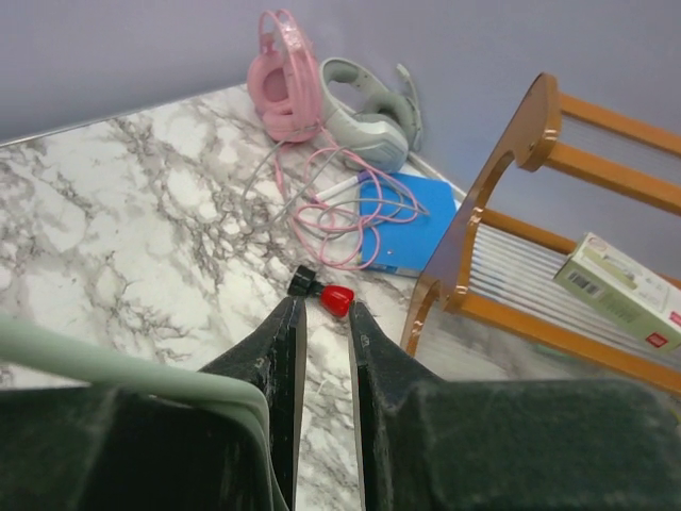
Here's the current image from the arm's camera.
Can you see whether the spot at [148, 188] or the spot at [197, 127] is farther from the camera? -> The spot at [197, 127]
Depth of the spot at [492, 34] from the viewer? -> About 57.3 centimeters
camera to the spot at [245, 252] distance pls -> About 54.3 centimeters
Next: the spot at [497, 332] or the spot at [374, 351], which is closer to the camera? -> The spot at [374, 351]
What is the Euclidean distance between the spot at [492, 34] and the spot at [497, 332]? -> About 40.9 centimeters
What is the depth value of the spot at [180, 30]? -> About 69.4 centimeters
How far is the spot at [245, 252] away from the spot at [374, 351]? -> About 46.7 centimeters
